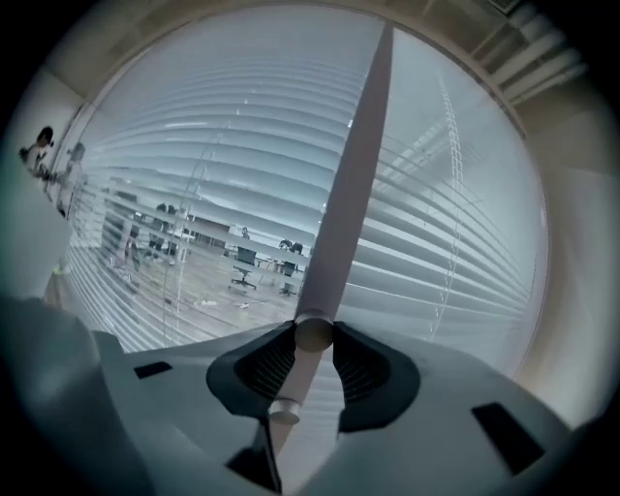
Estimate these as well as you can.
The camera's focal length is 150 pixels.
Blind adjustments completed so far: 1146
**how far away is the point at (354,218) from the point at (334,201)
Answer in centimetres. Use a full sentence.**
Measured point to point, the point at (334,201) and the point at (354,218) are 2.0 cm apart.

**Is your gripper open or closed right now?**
Partly open

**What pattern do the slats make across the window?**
They make rows of pale horizontal stripes that look curved in this view.

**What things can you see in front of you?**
Window blinds, office chairs, a long pale strip, a person

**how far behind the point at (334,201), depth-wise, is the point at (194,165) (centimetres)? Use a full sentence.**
From the viewpoint, the point at (194,165) is farther than the point at (334,201) by approximately 2.4 cm.

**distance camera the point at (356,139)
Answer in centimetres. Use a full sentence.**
The depth of the point at (356,139) is 11.5 cm.

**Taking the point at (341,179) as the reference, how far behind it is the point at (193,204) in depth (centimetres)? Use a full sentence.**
Subtracting the depth of the point at (341,179) from that of the point at (193,204) gives 2.5 cm.

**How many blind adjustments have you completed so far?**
I have completed 1146 blind adjustments so far.

